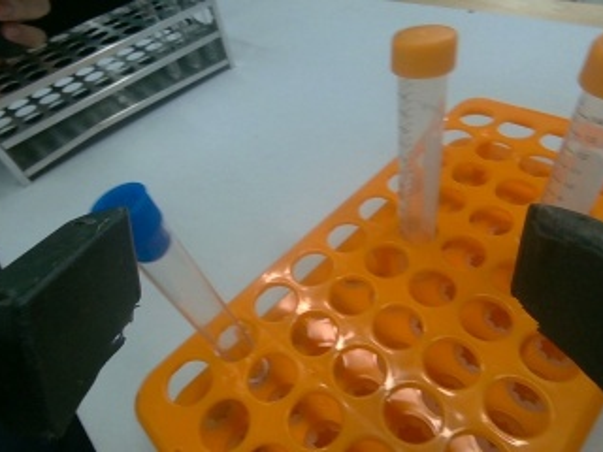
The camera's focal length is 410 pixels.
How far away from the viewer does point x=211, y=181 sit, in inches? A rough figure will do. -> It's about 12 in away.
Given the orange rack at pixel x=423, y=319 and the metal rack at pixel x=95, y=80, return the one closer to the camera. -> The orange rack is nearer the lens.
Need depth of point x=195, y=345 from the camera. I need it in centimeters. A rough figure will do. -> Looks like 16 cm.
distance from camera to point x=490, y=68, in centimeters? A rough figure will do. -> That's 36 cm.
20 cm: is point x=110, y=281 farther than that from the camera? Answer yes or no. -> no
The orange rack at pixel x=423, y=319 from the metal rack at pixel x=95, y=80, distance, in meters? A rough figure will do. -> approx 0.37 m
